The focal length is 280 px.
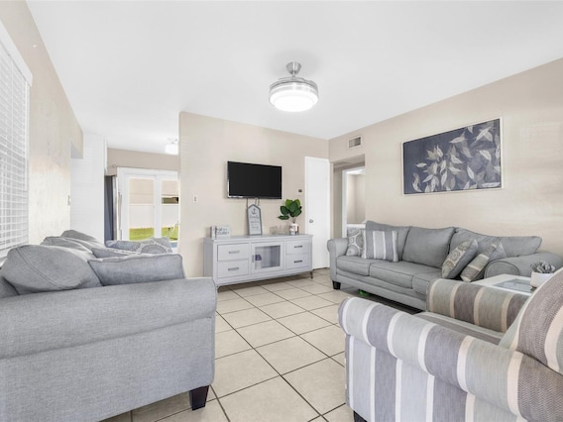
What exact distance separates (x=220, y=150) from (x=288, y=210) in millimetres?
1428

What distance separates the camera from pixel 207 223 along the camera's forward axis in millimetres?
4224

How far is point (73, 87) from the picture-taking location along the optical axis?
3.31 meters

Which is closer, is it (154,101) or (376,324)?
(376,324)

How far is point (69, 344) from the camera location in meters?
1.17

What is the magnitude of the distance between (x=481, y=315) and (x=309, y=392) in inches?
41.5

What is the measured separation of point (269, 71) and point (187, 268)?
2808mm

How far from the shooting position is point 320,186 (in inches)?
208

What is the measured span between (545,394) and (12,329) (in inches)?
67.1

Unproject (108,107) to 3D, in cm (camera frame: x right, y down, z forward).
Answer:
(-234, -141, 391)

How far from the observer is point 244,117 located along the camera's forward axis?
13.8ft

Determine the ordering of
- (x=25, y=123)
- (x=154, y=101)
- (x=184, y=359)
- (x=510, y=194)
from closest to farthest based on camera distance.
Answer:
(x=184, y=359), (x=25, y=123), (x=510, y=194), (x=154, y=101)

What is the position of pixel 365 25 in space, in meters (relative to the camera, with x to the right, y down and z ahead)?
(0.63, -1.40, 2.08)

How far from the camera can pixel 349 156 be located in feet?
16.1

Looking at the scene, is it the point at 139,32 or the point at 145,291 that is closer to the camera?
the point at 145,291

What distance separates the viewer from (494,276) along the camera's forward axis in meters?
2.03

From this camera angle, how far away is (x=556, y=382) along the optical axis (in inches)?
27.7

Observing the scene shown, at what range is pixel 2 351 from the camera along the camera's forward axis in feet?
3.43

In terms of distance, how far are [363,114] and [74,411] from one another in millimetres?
4100

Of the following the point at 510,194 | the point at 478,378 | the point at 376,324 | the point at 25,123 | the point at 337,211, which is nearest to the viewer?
the point at 478,378

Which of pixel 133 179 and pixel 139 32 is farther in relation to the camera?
pixel 133 179

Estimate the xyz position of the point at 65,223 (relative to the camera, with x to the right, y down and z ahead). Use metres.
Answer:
(-2.52, 0.15, 3.39)

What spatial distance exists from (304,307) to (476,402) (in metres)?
2.33
